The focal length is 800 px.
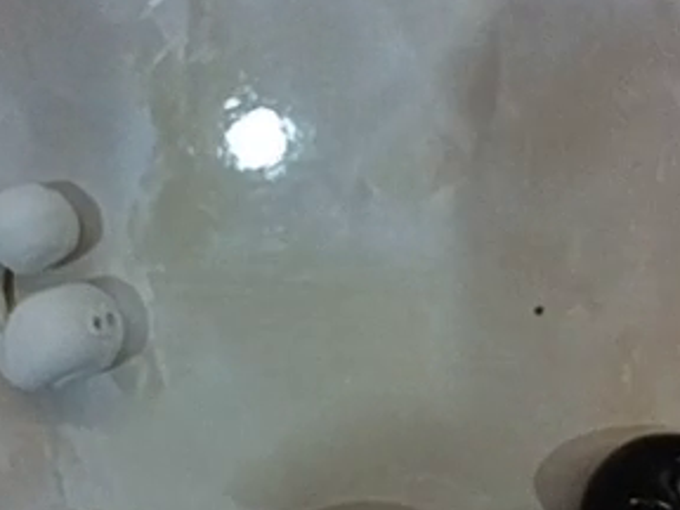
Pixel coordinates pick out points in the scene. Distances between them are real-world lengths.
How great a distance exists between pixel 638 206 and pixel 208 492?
7.1cm

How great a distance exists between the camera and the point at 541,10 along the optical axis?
98mm

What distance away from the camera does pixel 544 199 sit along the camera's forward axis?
0.332ft

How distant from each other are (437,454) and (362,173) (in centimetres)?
3.9

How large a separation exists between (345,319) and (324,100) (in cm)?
2.9

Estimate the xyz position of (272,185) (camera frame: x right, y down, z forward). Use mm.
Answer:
(-9, -9, 104)

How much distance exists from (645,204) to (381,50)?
0.04 metres

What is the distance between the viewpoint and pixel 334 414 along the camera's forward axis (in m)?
0.11

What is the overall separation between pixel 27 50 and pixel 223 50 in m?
0.03

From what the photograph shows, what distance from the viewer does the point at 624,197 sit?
0.328 feet

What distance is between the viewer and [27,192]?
9.9cm

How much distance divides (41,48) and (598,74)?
75 mm

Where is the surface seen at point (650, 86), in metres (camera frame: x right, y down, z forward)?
(0.040, -0.022, 0.098)

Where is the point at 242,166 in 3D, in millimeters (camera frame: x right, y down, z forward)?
(-13, -12, 104)

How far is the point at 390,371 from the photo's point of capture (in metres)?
0.11

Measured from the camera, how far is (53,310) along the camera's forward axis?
9.6 cm

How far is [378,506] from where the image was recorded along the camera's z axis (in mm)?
109

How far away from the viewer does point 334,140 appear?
10.3cm
